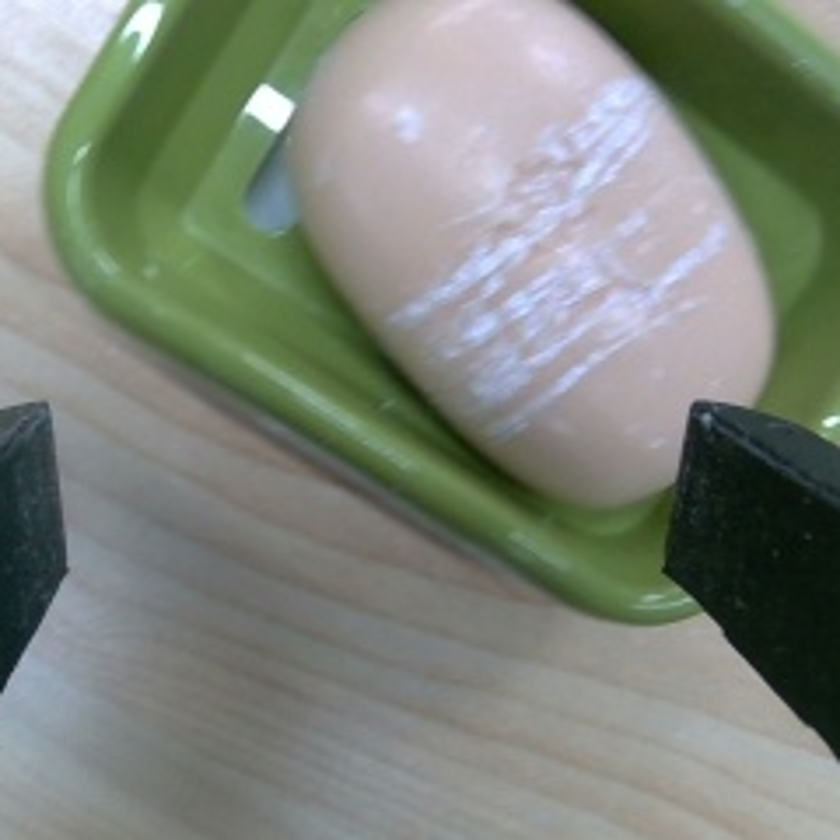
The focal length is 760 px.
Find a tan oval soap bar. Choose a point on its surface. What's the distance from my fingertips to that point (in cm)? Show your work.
Where the fingertips would meet: pixel (384, 463), depth ≈ 11.2 cm
Tan oval soap bar: pixel (530, 236), depth ≈ 11.2 cm
Forward = object depth - fingertip depth = 11.2 - 11.2 = 0.0 cm
Right of the fingertips ≈ 2.1 cm
Down from the fingertips ≈ -3.3 cm
Straight-line distance = √(forward² + right² + down²) = √(0.0² + 2.1² + (-3.3)²) = 3.9 cm
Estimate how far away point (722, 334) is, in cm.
11.8
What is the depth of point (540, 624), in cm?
16.3
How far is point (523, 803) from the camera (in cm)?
16.9
